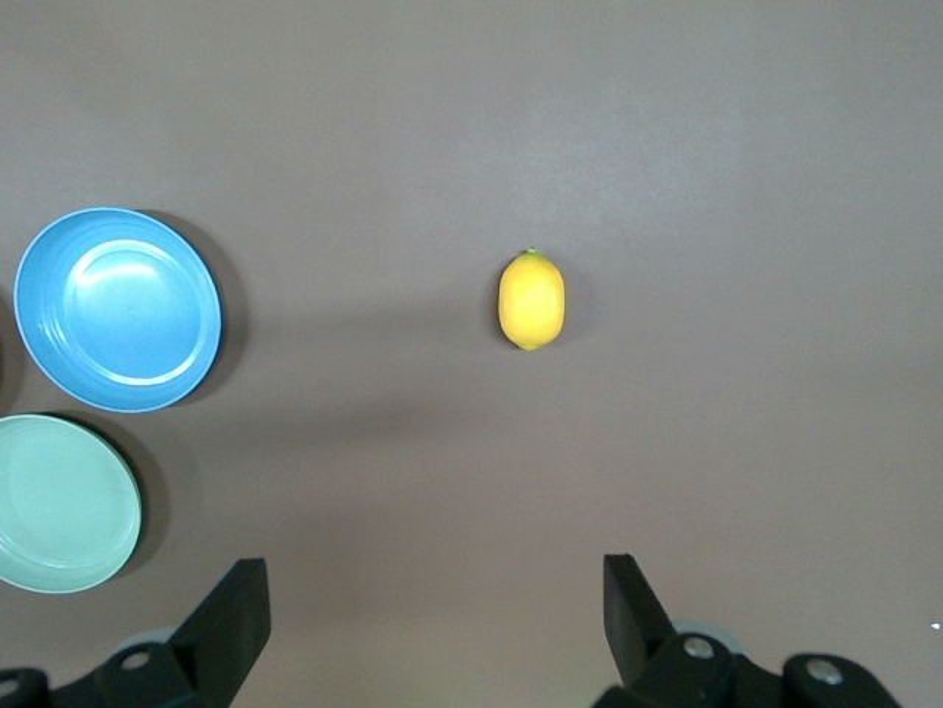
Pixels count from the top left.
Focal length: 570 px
(1) open gripper how much for the lemon at x=534, y=298? A rough figure will do. Reply in plain English.
Solution: I'd say 60 millimeters.
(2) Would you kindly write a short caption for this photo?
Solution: A yellow lemon rests on a plain grey surface, with a blue plate and a mint-green plate to its left.
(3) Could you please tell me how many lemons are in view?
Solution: There is one lemon in view.
(4) How long does the lemon at x=534, y=298 measure from end to end? A rough figure will do. Reply in plain English.
Solution: Roughly 92 millimeters at its longest.
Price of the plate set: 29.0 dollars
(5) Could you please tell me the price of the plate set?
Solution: 29.0 dollars
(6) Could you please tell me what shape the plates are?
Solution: Round
